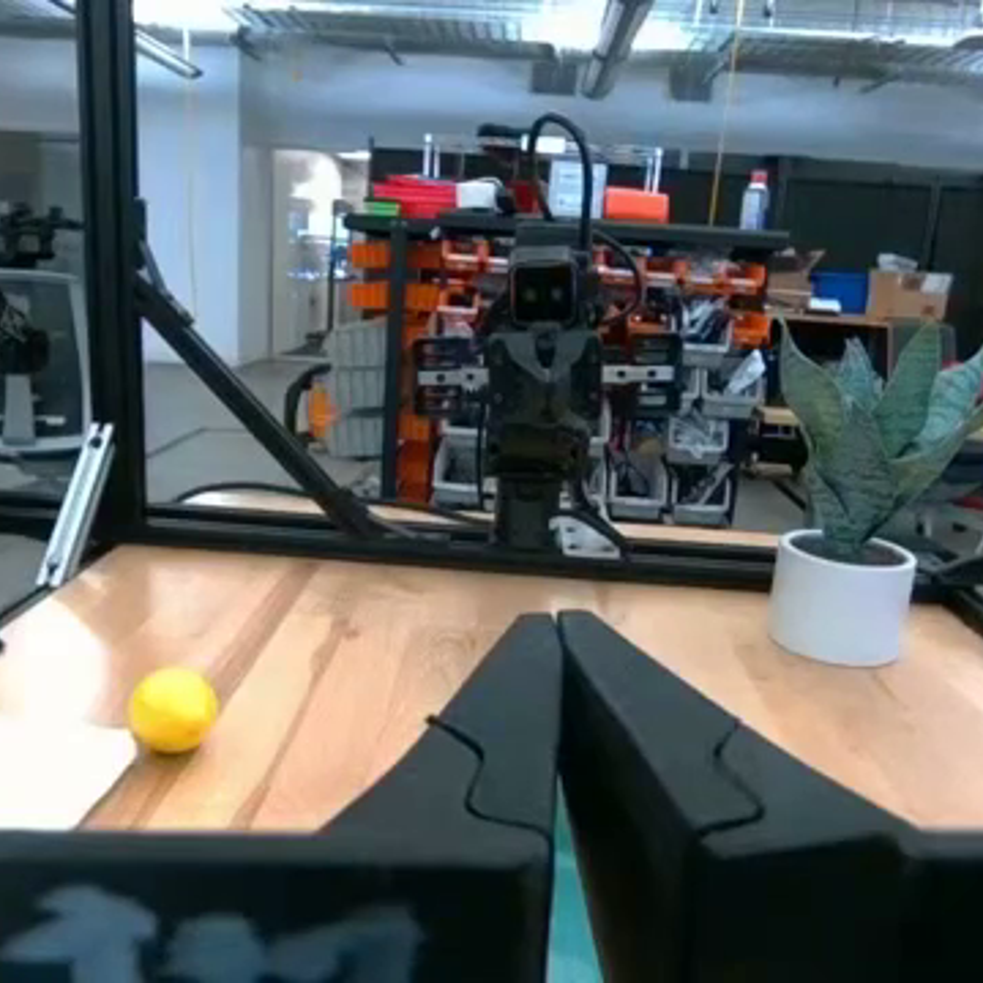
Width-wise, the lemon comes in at 4.3 cm.
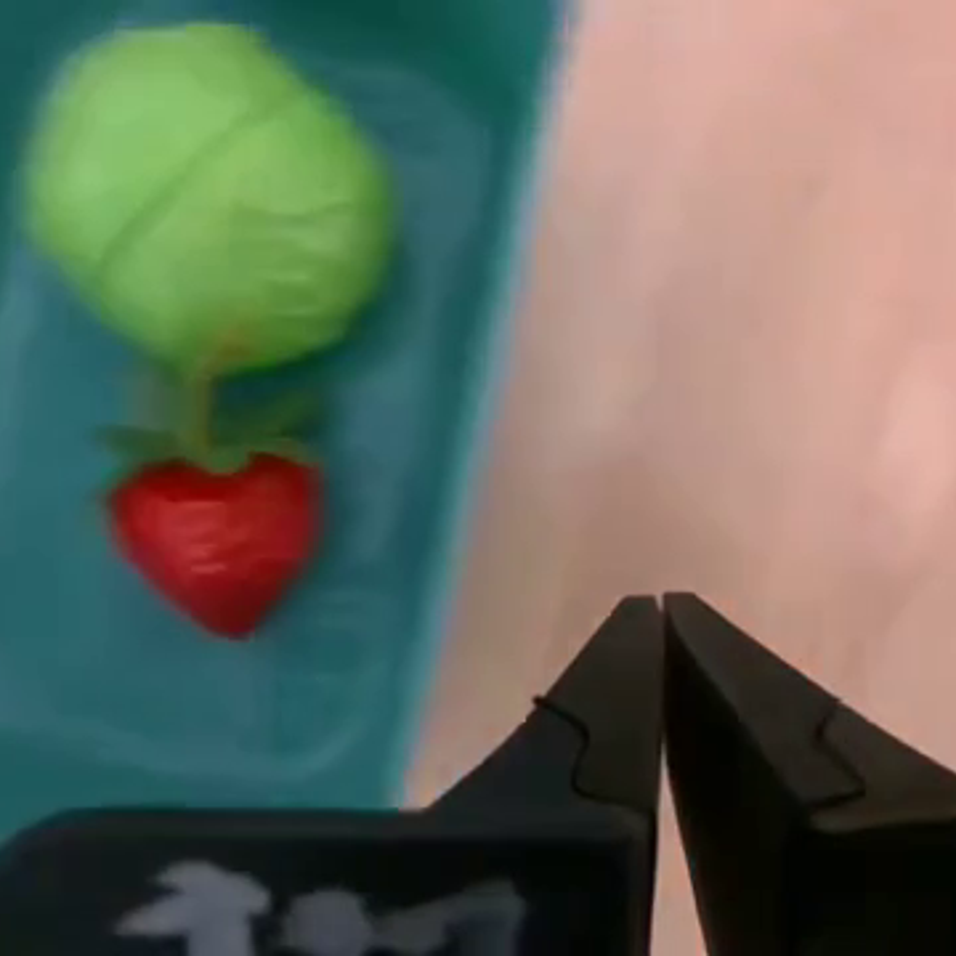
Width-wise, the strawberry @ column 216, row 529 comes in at 3.0 cm.
